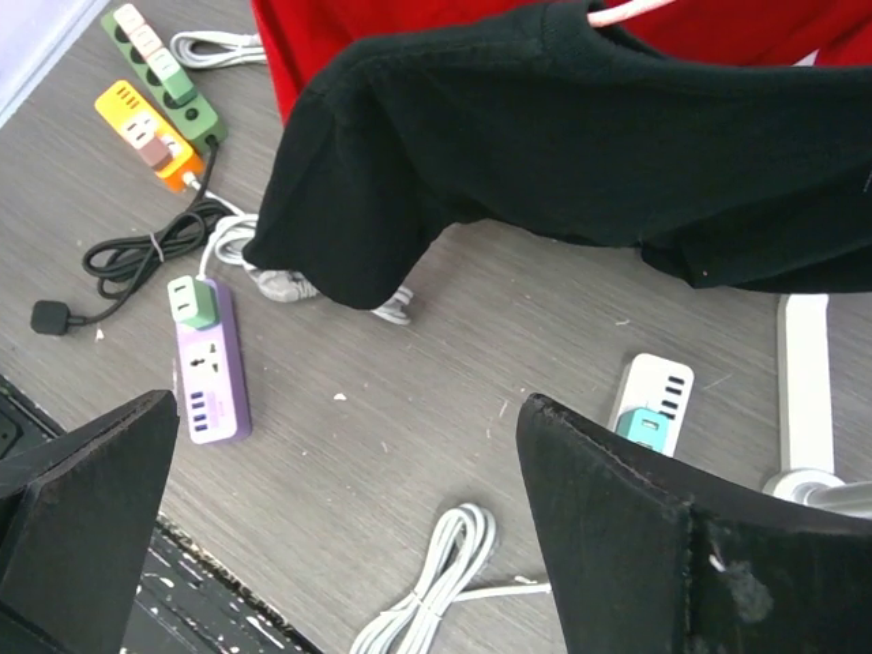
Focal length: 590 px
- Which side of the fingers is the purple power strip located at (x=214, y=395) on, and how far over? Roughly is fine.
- Left by 13 cm
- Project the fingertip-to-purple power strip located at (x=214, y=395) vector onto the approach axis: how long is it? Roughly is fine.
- 23 cm
